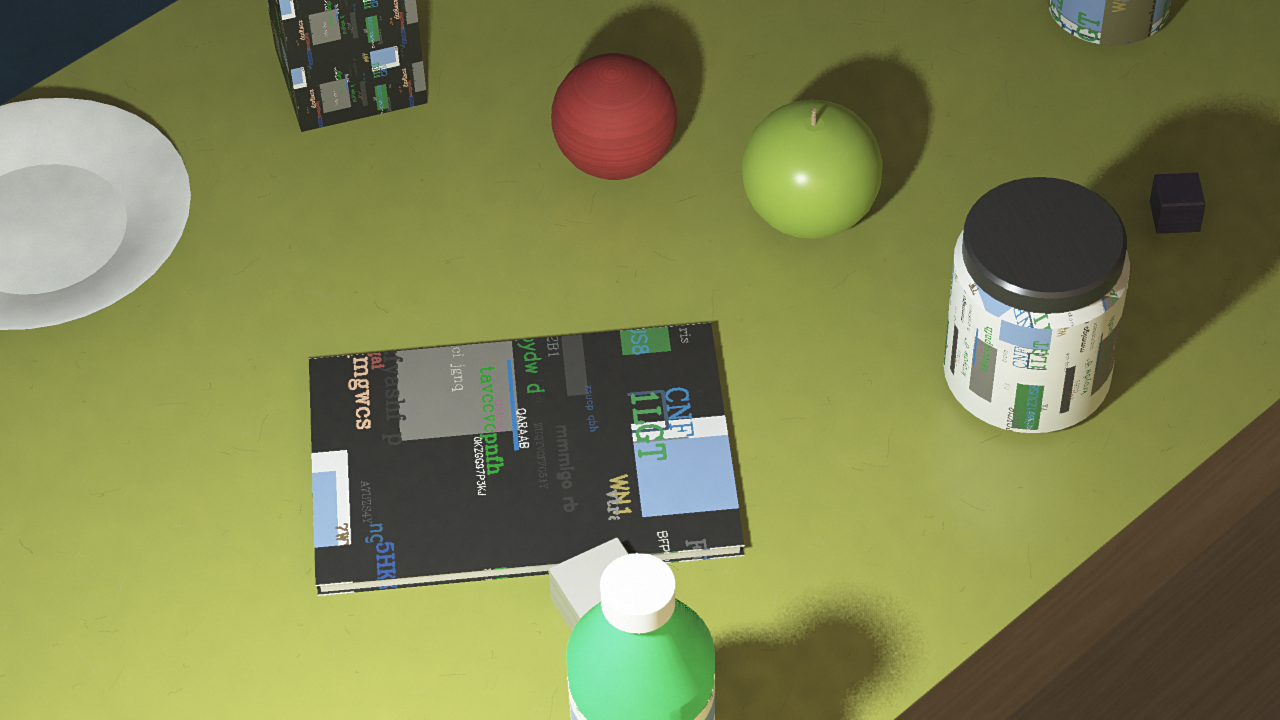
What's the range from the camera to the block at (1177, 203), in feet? around 4.7 ft
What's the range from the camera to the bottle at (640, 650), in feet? around 3.7 ft
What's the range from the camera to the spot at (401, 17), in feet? around 4.8 ft
